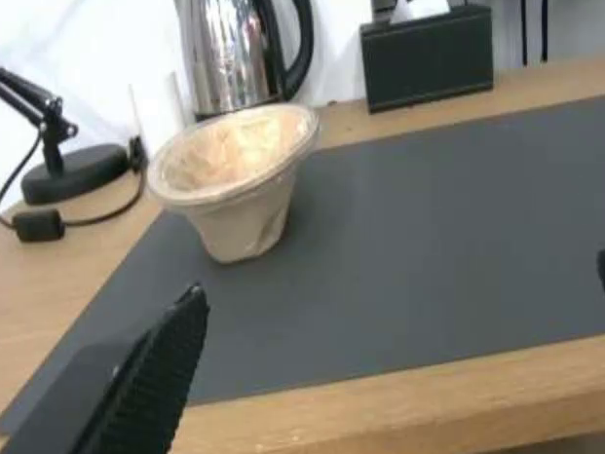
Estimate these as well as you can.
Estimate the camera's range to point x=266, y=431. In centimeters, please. roughly 23.6 cm
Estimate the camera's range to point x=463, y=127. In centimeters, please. roughly 57.6 cm
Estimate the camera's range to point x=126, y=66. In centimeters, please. roughly 87.9 cm
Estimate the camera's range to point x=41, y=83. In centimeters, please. roughly 90.3 cm
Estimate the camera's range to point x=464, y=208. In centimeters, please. roughly 38.7 cm
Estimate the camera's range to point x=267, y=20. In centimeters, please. roughly 74.3 cm
